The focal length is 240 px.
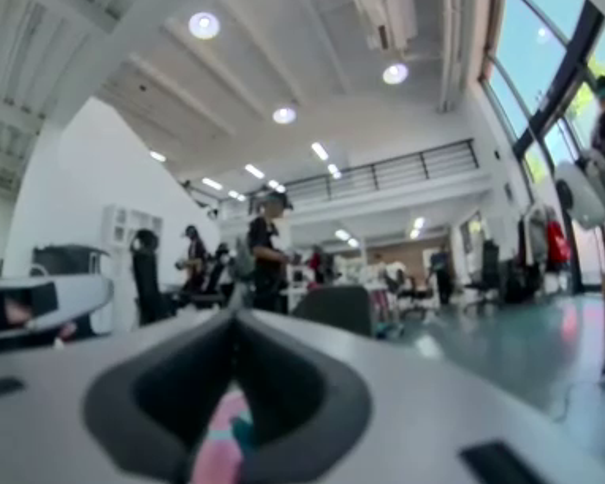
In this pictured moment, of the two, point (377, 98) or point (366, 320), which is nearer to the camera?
point (366, 320)

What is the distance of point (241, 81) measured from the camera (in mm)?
5677

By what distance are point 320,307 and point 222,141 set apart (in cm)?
821.0

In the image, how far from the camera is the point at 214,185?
27.247 ft

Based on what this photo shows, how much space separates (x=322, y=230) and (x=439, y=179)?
363.7 centimetres

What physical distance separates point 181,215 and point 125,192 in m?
1.40

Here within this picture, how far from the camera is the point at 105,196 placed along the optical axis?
101.38 inches

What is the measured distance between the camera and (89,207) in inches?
90.78

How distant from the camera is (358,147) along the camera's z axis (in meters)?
6.42

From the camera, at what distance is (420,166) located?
19.485 ft

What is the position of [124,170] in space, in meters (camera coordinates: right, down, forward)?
(-2.832, -1.090, 2.968)

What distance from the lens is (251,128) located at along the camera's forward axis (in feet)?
24.42

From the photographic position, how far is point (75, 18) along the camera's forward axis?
61.6 cm

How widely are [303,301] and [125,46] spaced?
2.00 meters

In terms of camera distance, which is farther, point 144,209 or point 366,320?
point 144,209

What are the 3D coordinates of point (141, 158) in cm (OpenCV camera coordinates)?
(-283.9, -143.5, 339.5)

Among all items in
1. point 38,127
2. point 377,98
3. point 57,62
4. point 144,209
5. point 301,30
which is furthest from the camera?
point 377,98

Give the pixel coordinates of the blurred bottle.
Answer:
(216, 470)
